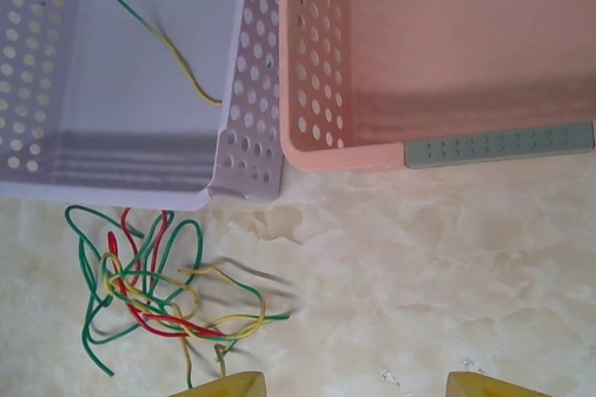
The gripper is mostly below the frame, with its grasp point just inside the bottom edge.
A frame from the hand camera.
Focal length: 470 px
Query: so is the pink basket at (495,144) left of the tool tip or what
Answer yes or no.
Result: no
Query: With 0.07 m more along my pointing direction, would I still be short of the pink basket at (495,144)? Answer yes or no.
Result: yes
